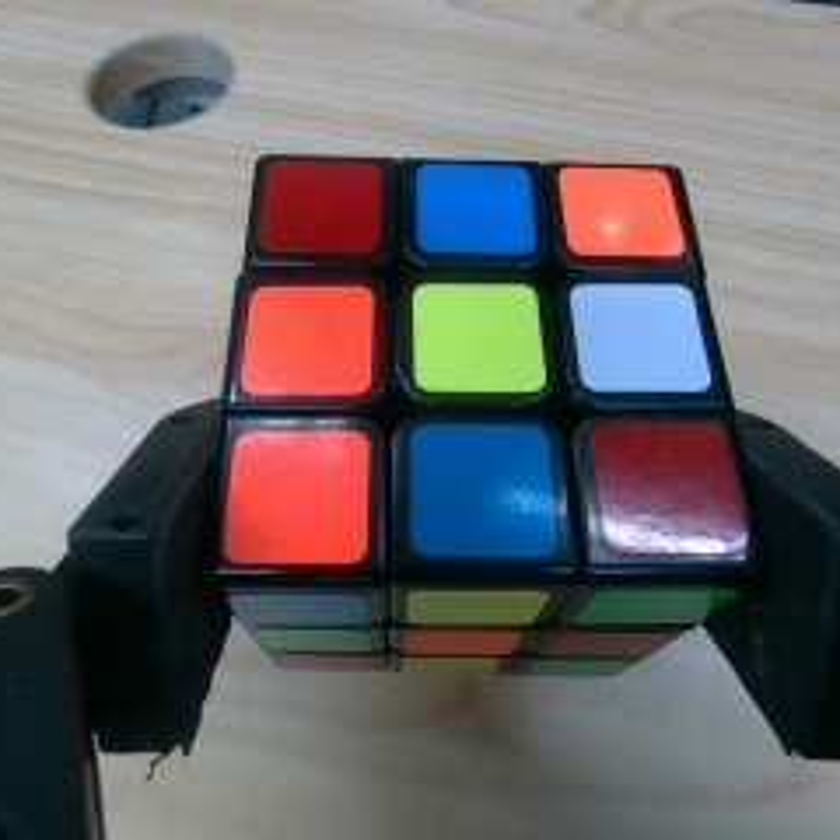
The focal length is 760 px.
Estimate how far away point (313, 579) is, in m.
0.07
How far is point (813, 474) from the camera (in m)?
0.07
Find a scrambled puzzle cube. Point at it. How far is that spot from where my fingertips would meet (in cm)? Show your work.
Where the fingertips would meet: at (443, 463), depth ≈ 11.2 cm
Scrambled puzzle cube: at (484, 512), depth ≈ 7.2 cm
Forward = object depth - fingertip depth = 7.2 - 11.2 = -4.0 cm
Right of the fingertips ≈ 0.1 cm
Down from the fingertips ≈ 0.2 cm
Total distance = √(forward² + right² + down²) = √((-4.0)² + 0.1² + 0.2²) = 4.0 cm
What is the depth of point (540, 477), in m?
0.07
